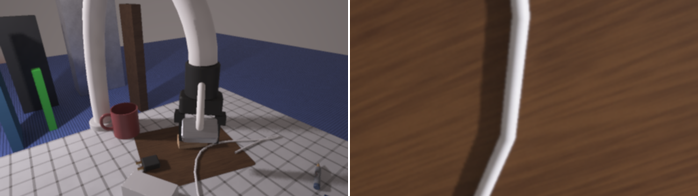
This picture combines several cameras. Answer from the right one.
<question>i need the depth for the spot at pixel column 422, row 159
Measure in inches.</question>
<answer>8.0 in.</answer>
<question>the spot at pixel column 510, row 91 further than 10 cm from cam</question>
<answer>Yep.</answer>
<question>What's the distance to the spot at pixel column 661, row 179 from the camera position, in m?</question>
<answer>0.210 m.</answer>
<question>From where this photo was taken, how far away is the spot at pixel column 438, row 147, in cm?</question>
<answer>19.9 cm.</answer>
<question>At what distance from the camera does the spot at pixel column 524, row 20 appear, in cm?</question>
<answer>16.9 cm.</answer>
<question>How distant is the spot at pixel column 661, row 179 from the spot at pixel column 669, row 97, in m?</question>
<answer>0.037 m.</answer>
